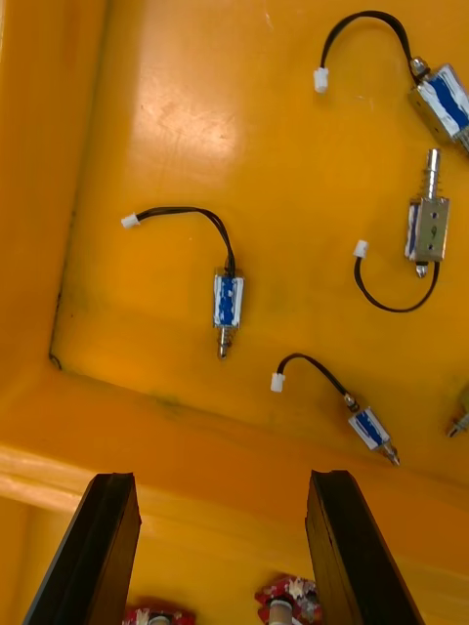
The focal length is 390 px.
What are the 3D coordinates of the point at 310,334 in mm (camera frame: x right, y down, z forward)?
(48, 18, 219)

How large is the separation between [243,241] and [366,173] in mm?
70

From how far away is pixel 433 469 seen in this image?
24.1 centimetres

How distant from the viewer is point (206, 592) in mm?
285

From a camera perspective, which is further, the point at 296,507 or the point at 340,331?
the point at 340,331

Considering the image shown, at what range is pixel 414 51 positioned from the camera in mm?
174

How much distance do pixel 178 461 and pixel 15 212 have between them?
0.467 ft

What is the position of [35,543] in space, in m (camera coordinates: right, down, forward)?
(-0.141, 0.179, 0.283)

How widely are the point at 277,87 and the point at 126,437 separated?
19.2 centimetres

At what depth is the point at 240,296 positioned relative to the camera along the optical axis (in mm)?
201

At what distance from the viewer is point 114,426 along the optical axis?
0.21 meters

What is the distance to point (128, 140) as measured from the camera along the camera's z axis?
7.56 inches

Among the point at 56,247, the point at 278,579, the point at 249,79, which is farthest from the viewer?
the point at 278,579

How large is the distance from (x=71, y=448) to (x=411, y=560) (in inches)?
6.80

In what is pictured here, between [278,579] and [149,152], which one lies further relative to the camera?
[278,579]

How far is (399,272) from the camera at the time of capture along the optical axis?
20.5 cm

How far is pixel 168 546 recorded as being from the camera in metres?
0.27
